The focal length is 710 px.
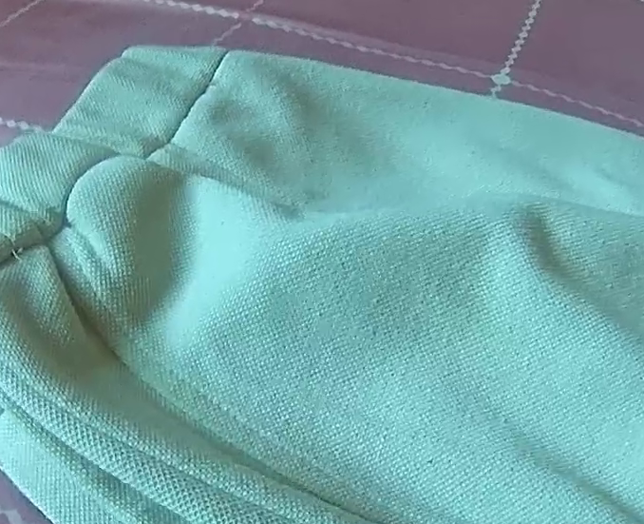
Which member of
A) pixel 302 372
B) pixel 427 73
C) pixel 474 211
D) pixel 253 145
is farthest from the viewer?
pixel 427 73

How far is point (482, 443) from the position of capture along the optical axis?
184 mm

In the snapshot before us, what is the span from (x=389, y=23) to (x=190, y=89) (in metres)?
0.173

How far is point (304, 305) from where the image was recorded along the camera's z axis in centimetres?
20.1

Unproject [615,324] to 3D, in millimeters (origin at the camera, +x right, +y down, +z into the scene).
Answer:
(90, 18, 207)

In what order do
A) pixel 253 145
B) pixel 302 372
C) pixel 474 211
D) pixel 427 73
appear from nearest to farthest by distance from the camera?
pixel 302 372 → pixel 474 211 → pixel 253 145 → pixel 427 73

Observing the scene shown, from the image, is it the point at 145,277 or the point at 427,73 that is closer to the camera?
the point at 145,277

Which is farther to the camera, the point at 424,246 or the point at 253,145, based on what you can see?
the point at 253,145

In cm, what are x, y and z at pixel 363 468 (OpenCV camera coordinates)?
(1.0, 5.3, 18.0)

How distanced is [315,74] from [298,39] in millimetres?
107

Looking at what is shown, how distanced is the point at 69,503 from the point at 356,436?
78 millimetres

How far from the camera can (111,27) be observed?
388 millimetres

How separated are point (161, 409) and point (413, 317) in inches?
2.94

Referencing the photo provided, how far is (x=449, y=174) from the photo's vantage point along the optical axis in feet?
0.881

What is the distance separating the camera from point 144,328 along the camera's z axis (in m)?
0.200

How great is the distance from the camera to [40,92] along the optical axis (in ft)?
1.099

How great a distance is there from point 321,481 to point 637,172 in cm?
19.3

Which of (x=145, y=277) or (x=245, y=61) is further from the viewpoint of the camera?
(x=245, y=61)

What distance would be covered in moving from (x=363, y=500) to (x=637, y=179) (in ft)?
0.611

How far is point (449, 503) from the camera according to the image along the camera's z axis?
0.569ft

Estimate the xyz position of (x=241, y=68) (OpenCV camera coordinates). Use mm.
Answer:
(-32, -73, 265)

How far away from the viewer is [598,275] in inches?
8.64

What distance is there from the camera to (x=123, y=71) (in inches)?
9.95
